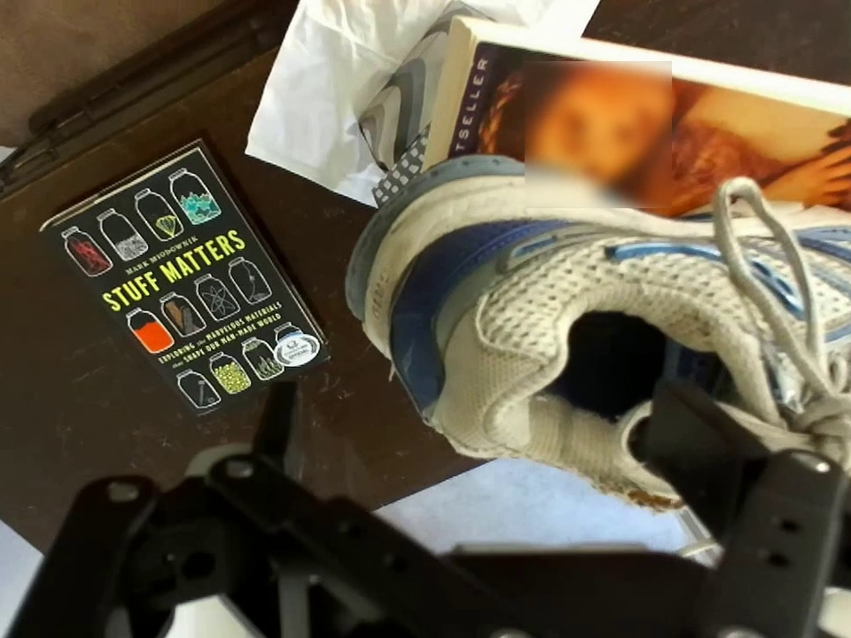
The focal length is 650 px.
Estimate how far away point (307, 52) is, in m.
0.481
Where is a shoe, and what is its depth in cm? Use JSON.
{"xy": [535, 307], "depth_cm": 18.1}
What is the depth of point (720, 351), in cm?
19.2
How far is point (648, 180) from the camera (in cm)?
24.7
